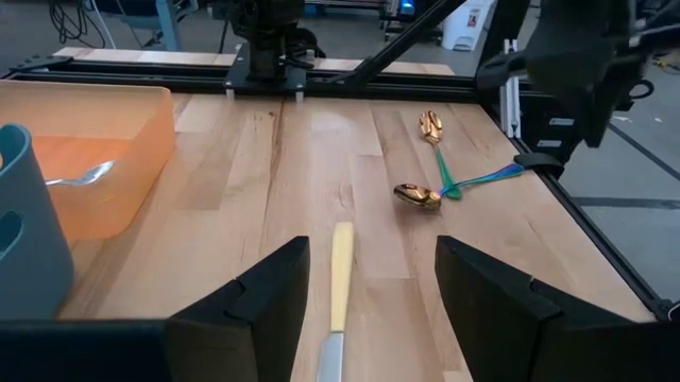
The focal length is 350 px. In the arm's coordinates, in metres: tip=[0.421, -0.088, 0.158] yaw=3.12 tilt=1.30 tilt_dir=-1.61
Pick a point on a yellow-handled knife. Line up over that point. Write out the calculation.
Yellow-handled knife: at (340, 278)
Spot straight below the gripper: below the image
Error right in the image: about 0.000 m
Error up in the image: about 0.115 m
Image right, in the arm's axes = (cos(yaw), sin(yaw)) = (cos(3.12), sin(3.12)) = (-1.000, 0.022)
Image up, in the arm's axes = (-sin(yaw), cos(yaw)) = (-0.022, -1.000)
Move = error right * image right + error up * image up = 0.000 * (-1.000, 0.022) + 0.115 * (-0.022, -1.000) = (-0.003, -0.115) m
New position = tip + move = (0.421, -0.088) + (-0.003, -0.115) = (0.418, -0.203) m
Distance to move = sqrt((-0.003)^2 + (-0.115)^2) = 0.115 m
Lined up already (within 0.02 m)? 0.115 >= 0.02, so no
